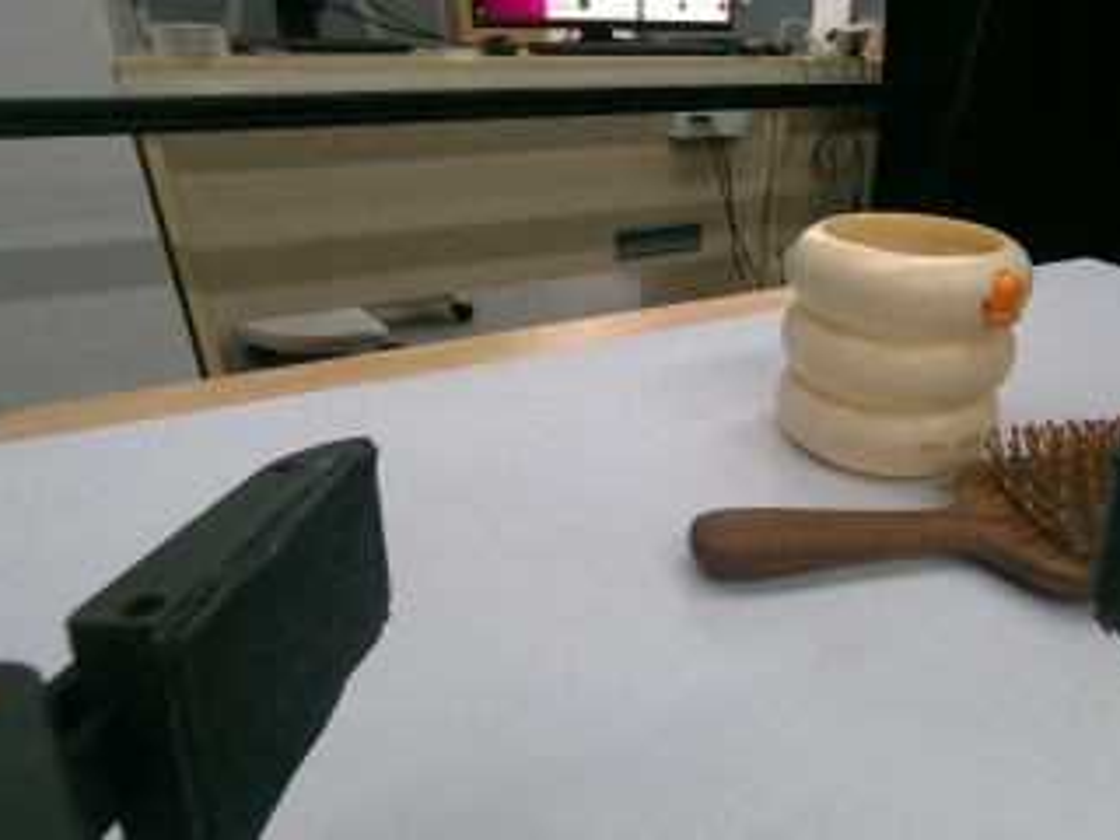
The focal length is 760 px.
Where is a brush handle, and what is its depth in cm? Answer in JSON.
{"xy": [754, 544], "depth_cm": 26.1}
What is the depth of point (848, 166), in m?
1.753
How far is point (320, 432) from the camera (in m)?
0.362
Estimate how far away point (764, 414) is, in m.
0.387
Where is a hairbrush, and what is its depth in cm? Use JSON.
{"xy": [1023, 516], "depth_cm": 27.2}
